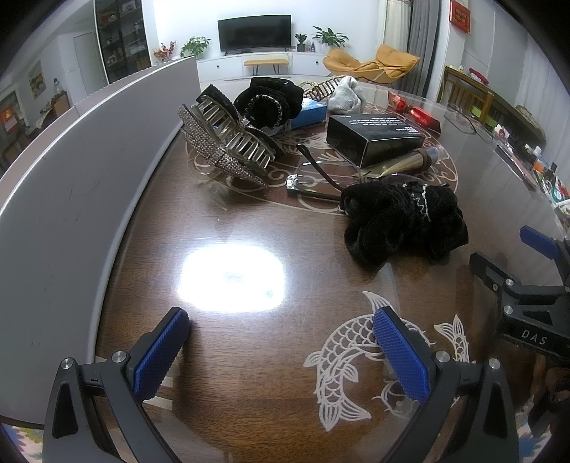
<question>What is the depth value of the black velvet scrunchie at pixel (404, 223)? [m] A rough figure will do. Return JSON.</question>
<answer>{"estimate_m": 0.12}</answer>
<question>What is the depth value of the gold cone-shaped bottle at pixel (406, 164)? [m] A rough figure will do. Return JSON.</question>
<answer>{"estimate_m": 0.18}</answer>
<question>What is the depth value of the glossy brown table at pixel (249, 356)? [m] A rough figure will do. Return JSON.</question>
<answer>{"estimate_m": 0.10}</answer>
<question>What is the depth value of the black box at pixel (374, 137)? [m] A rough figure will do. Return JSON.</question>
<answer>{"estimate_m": 0.17}</answer>
